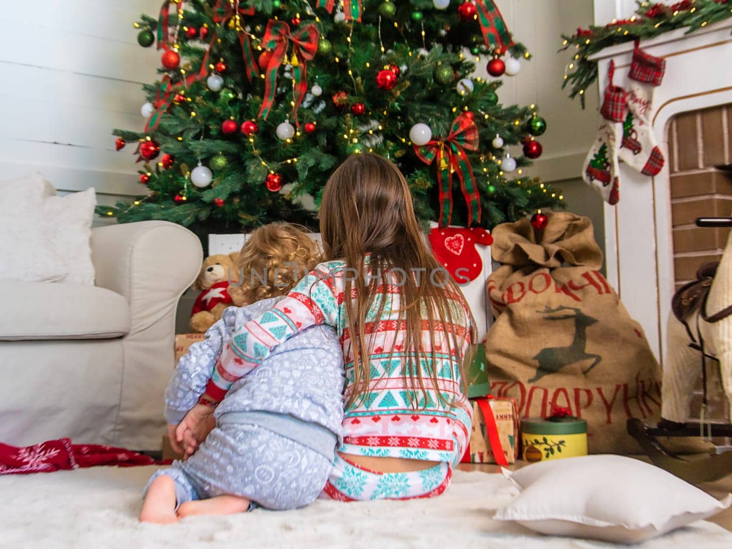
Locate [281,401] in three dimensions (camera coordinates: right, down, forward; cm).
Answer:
(-13, 19, 105)

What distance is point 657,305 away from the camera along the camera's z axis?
2175 mm

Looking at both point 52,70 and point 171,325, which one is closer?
point 171,325

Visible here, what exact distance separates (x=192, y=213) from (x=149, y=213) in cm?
14

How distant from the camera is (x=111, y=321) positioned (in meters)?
1.83

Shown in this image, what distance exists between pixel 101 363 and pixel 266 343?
37.1 inches

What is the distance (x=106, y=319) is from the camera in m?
1.81

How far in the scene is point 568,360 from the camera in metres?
2.00

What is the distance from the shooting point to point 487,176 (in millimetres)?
2309

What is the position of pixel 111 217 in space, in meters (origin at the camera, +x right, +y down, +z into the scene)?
(-0.99, -0.22, 2.65)

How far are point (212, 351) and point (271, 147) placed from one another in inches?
47.3

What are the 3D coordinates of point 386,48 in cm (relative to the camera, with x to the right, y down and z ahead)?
(7, -80, 245)

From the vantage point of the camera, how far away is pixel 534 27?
9.89 ft

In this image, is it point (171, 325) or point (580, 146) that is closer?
point (171, 325)

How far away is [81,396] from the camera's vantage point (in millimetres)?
1784

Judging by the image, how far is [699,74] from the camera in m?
2.10

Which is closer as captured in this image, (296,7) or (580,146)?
(296,7)

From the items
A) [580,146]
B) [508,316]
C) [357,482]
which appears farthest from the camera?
[580,146]

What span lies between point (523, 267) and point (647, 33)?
810mm

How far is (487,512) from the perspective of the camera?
111cm

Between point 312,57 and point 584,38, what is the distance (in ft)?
2.93

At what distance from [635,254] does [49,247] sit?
1.79 meters

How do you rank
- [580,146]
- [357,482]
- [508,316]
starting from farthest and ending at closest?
[580,146] → [508,316] → [357,482]
